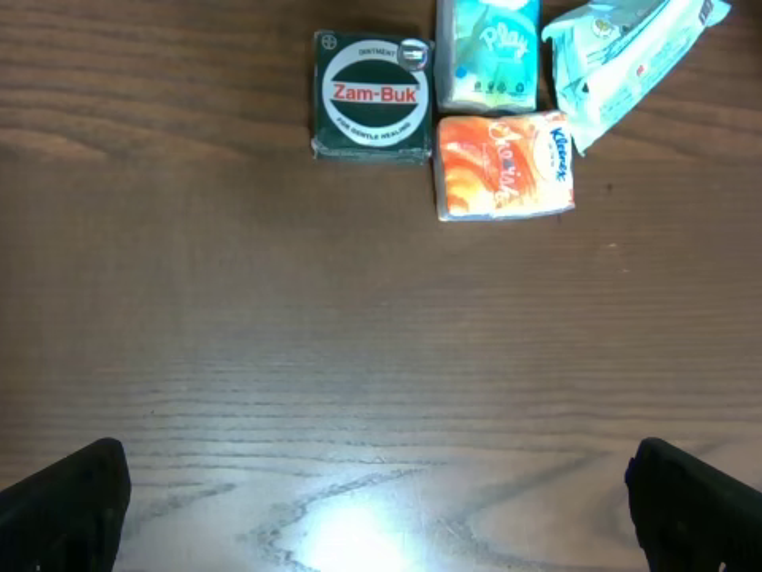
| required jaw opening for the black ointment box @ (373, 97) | 6.2 cm |
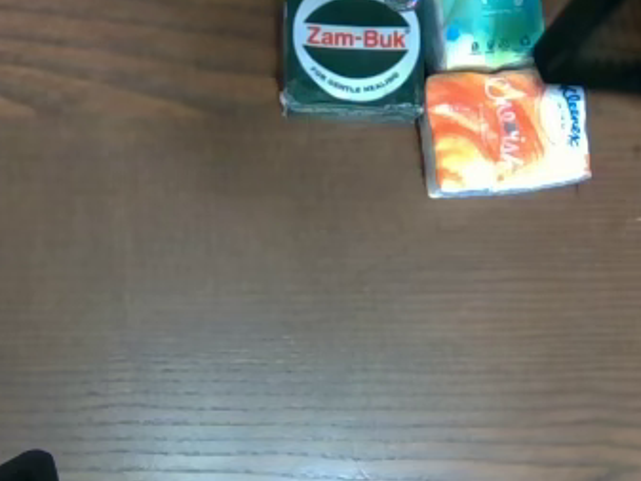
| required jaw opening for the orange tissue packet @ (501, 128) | 7.3 cm |
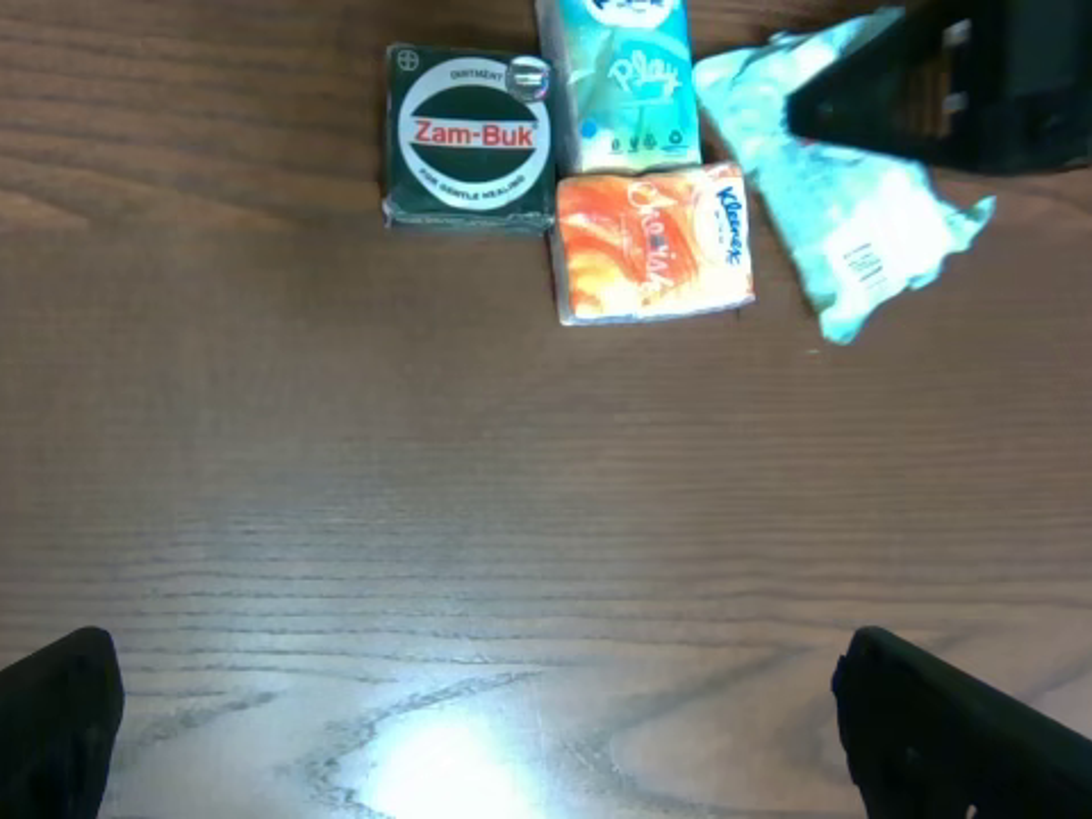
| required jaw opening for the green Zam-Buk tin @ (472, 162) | 5.9 cm |
